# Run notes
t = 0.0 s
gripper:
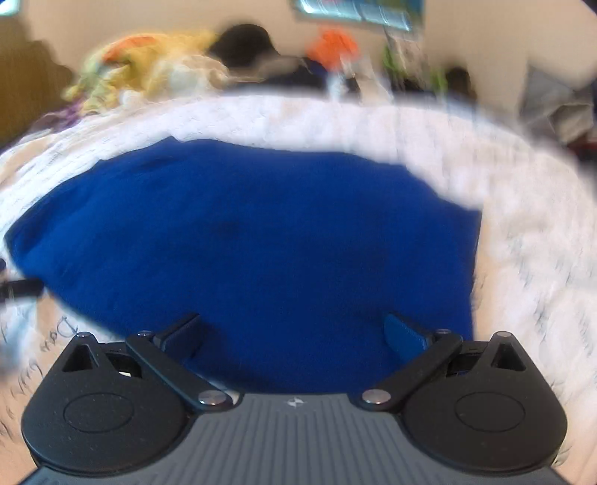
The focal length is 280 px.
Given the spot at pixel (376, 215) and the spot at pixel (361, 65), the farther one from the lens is the spot at pixel (361, 65).
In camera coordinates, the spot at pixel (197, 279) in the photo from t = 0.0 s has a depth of 6.2 inches.
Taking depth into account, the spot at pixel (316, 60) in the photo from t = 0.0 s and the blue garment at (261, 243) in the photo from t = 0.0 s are 48.2 inches apart.
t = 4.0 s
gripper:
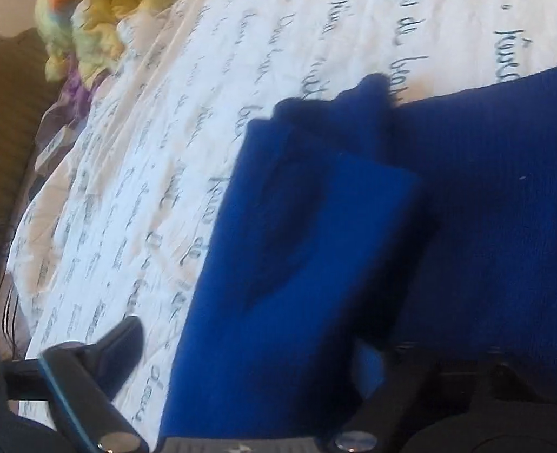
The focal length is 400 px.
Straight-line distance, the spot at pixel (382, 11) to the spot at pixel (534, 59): 4.8 inches.
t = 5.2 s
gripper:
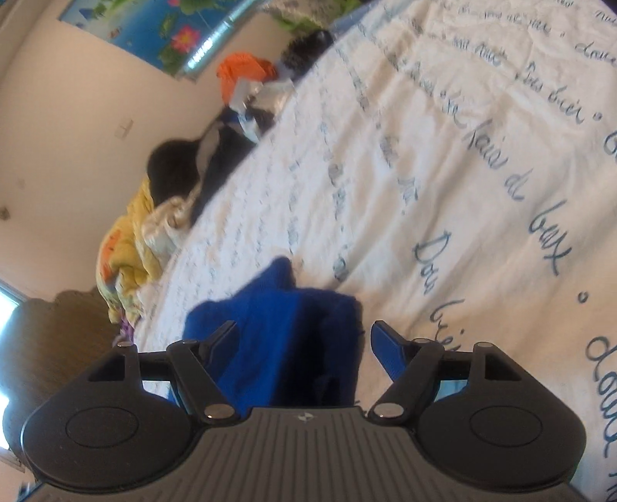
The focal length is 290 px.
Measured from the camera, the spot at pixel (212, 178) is 29.6 inches away.
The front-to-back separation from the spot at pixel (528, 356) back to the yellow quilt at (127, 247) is 33.9 inches.
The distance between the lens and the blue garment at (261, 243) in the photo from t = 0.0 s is 7.8 inches.
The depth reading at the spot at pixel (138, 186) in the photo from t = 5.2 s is 77.0 inches.
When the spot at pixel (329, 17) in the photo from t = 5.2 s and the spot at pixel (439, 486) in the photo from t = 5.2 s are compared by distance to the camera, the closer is the spot at pixel (439, 486) in the photo from t = 5.2 s.
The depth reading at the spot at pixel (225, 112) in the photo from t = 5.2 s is 42.8 inches.
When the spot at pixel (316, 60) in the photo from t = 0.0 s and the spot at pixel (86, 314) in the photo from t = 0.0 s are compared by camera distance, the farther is the spot at pixel (316, 60) in the photo from t = 0.0 s.
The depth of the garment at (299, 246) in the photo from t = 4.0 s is 6.4 inches.
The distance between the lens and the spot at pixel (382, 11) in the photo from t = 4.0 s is 9.4 inches.
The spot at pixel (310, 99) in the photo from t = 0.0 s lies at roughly 23.1 inches from the camera.
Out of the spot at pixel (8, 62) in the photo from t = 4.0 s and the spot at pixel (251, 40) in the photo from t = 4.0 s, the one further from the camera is the spot at pixel (8, 62) in the photo from t = 4.0 s.
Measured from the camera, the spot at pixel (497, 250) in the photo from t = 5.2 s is 4.6 inches away.
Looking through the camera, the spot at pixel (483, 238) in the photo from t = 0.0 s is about 8.4 inches away.
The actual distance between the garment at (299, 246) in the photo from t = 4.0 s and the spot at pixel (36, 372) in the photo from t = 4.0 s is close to 4.4 inches.
